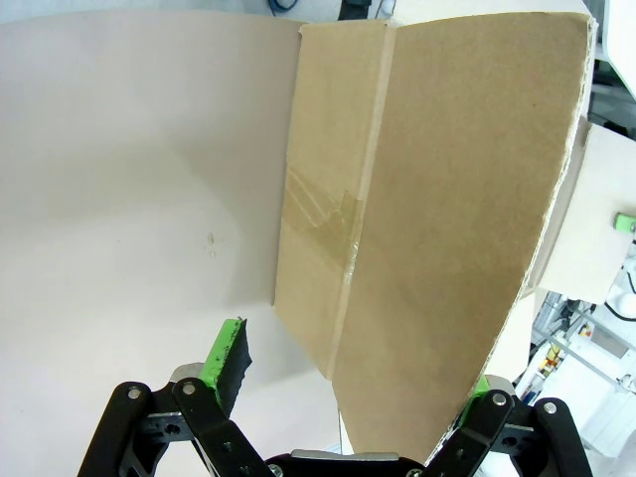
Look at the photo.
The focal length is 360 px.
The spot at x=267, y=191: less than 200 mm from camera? no
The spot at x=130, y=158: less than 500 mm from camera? yes
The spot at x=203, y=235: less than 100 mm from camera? no
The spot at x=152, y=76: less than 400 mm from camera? yes
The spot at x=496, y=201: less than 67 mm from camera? no
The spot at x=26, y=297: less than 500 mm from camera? yes
